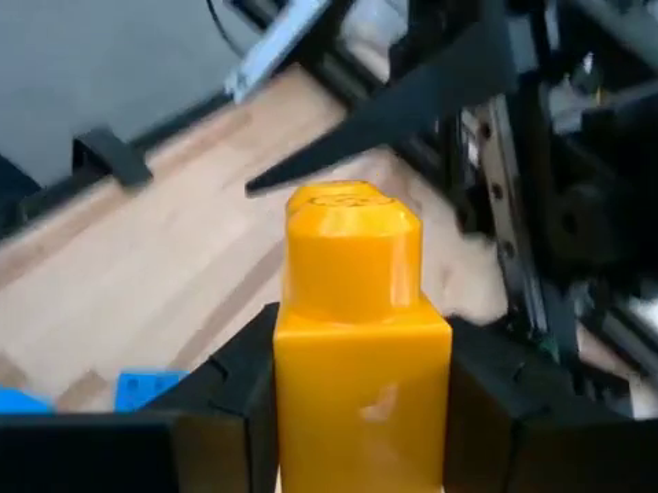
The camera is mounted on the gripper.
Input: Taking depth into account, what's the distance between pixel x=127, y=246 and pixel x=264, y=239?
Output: about 0.110 m
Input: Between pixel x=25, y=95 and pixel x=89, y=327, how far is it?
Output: about 1.334 m
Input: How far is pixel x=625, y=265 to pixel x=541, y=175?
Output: about 0.037 m
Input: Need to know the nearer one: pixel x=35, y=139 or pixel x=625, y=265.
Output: pixel x=625, y=265
